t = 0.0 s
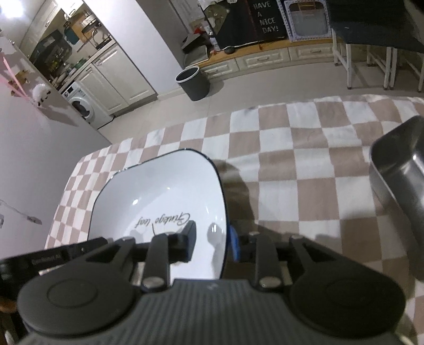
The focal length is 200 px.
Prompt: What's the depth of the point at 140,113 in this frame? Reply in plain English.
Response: Looking through the camera, the point at 140,113 is about 2.07 m away.

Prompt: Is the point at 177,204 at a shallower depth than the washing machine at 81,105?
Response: Yes

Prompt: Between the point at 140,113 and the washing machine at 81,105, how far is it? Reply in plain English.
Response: The real-world distance between the washing machine at 81,105 and the point at 140,113 is approximately 0.97 m.

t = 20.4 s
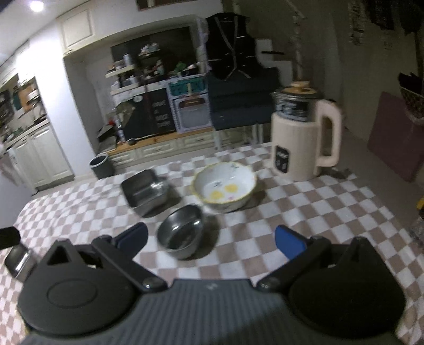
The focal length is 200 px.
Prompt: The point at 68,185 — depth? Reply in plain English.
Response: The point at 68,185 sits 2.03 m from the camera.

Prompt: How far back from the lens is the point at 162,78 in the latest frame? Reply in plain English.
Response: The range from the camera to the point at 162,78 in the latest frame is 1.78 m.

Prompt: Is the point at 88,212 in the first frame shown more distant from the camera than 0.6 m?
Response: No

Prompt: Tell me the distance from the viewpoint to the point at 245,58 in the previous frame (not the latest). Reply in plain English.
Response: The range from the camera to the point at 245,58 in the previous frame (not the latest) is 1.46 m.

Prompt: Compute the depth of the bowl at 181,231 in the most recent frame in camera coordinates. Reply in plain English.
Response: The bowl at 181,231 in the most recent frame is at a depth of 0.38 m.

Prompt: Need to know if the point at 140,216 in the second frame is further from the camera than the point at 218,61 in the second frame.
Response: No

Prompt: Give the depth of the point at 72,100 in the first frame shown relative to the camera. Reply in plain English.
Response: The point at 72,100 in the first frame shown appears at a camera distance of 1.99 m.

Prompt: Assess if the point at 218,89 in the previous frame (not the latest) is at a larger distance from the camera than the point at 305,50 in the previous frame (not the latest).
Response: Yes

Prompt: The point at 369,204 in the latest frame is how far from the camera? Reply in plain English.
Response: By my estimate, the point at 369,204 in the latest frame is 0.36 m from the camera.

